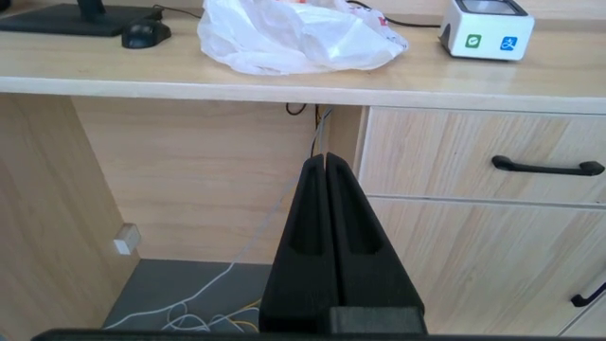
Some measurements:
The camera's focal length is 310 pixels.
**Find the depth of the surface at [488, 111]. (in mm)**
approximately 348 millimetres

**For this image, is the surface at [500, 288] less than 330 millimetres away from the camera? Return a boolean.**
false

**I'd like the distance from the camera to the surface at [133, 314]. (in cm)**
approximately 116.6 centimetres

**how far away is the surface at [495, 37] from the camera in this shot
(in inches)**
approximately 16.3 inches

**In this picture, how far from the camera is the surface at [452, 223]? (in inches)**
approximately 18.6 inches

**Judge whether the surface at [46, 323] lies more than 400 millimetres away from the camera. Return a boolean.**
true

